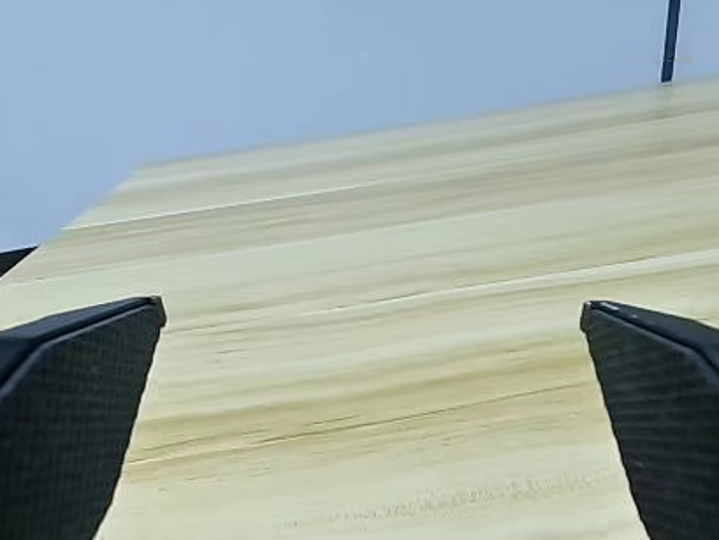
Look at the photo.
- Report the point-to-point distance between the surface at (90,437) and the surface at (512,329). In m, please. Roughly is fine.
- 0.26 m
- What's nearer the camera in this picture, the surface at (512,329) or the surface at (602,321)?
- the surface at (602,321)
- Report the depth value at the surface at (152,227). In m, please. Roughly is fine.
- 0.56 m
